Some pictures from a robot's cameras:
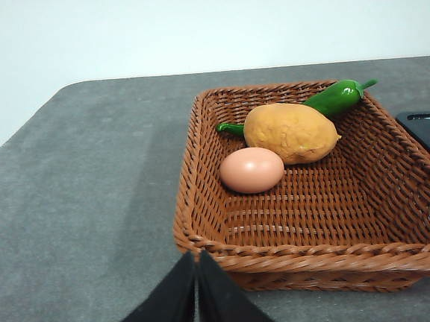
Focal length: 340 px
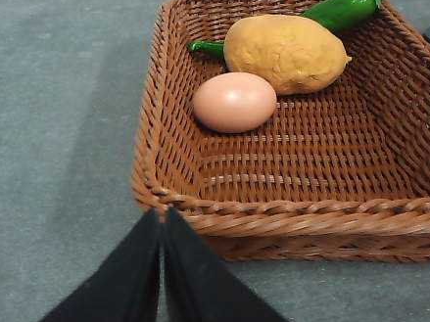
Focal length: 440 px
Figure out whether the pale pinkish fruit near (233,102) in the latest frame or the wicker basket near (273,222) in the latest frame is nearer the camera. the wicker basket
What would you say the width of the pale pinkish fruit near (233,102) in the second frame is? 1.7 inches
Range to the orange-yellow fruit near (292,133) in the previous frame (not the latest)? 12.8 inches
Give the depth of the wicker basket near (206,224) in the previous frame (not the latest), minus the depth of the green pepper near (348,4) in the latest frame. -4.4 inches
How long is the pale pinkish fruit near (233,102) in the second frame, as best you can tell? 2.3 inches
